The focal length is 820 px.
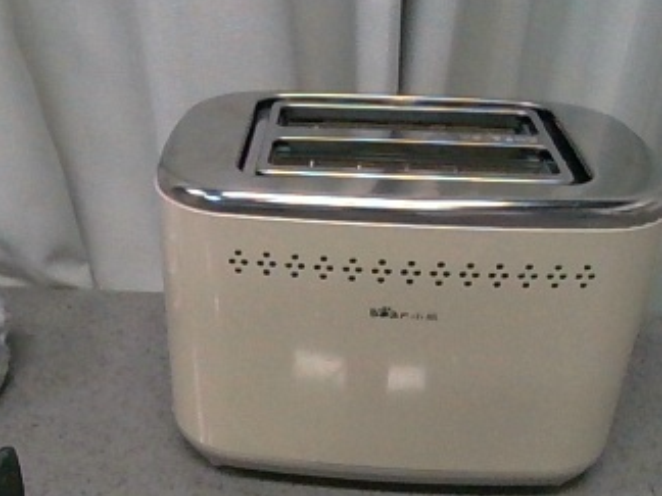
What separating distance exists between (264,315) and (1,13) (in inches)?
11.86

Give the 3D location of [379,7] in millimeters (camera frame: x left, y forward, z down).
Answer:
(-31, 545, -158)

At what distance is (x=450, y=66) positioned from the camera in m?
0.583

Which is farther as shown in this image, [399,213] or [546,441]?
[546,441]

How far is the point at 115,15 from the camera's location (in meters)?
0.570

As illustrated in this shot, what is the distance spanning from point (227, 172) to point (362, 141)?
79 millimetres

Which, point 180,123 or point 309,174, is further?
point 180,123

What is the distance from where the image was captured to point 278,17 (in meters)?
0.541

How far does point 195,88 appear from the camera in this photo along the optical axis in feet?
1.810

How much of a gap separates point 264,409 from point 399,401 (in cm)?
7.1

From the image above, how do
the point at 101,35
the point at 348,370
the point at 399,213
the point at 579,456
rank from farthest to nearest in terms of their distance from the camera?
the point at 101,35 → the point at 579,456 → the point at 348,370 → the point at 399,213

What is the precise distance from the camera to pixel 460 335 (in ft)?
1.312

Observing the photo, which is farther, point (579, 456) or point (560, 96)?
point (560, 96)

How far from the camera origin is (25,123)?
0.574 meters

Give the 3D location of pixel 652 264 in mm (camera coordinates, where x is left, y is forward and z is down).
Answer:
(-152, 395, 8)

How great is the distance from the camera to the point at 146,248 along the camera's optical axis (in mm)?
648

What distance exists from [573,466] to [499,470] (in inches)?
1.61

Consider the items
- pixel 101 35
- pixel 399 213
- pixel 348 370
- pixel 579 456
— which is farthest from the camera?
pixel 101 35

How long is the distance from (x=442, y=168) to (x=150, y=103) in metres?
0.247

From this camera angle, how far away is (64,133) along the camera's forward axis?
61.2 cm

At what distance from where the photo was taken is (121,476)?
456 mm

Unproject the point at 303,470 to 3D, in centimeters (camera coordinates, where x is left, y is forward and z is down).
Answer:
(1.6, 44.6, 12.4)

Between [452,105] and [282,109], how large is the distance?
10.1 centimetres
